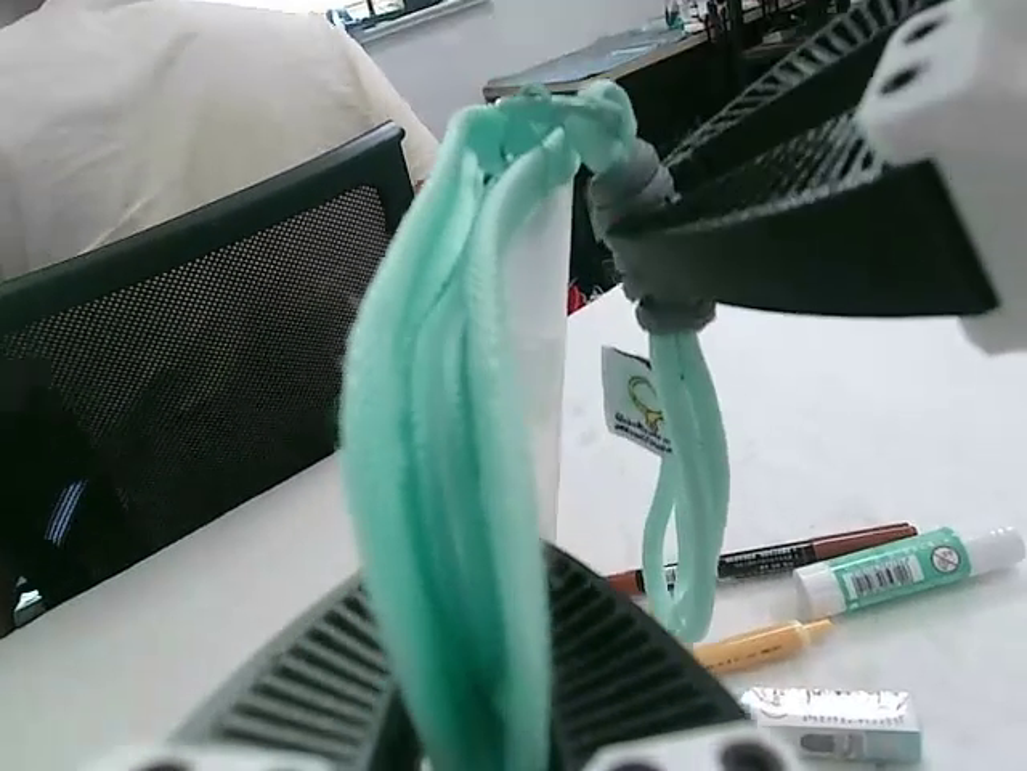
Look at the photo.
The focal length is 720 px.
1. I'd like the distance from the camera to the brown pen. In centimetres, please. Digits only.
30.2
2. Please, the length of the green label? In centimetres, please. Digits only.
4.7
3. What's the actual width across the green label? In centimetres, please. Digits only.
1.9
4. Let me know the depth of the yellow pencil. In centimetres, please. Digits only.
26.8
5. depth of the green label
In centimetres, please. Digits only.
26.9
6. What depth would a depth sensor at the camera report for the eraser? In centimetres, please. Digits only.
23.3
